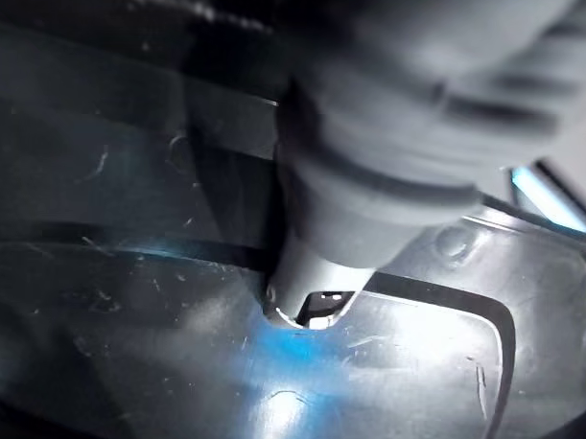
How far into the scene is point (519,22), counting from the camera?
9.2 cm
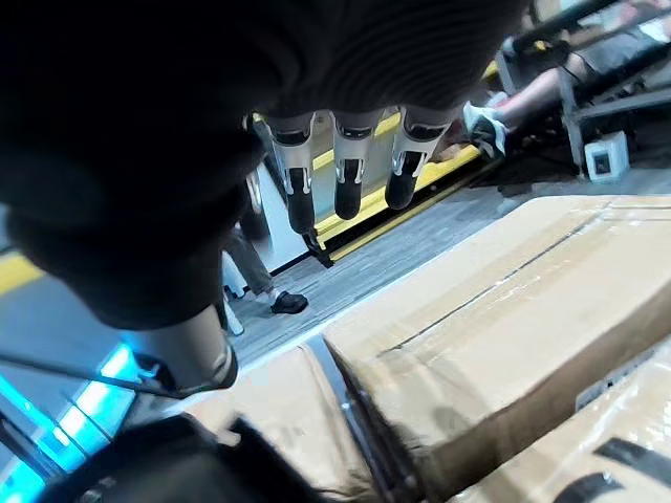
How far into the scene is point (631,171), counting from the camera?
123.1 cm
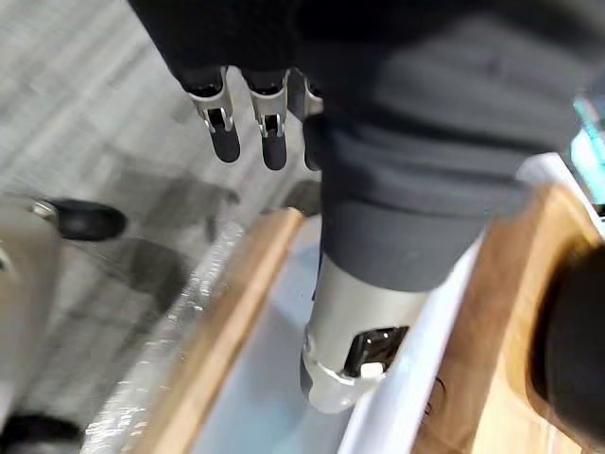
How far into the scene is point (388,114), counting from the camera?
6.1 cm
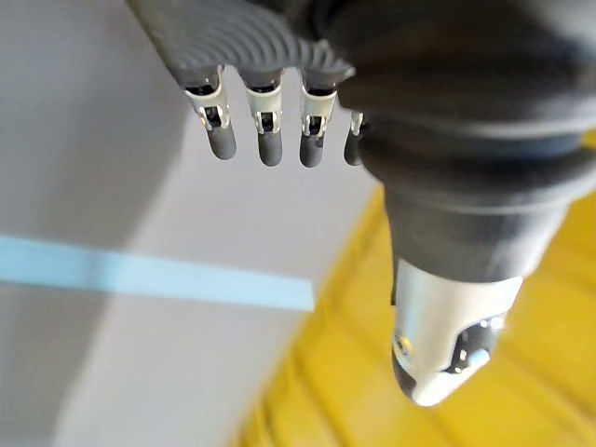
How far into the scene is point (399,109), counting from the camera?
6.6 cm
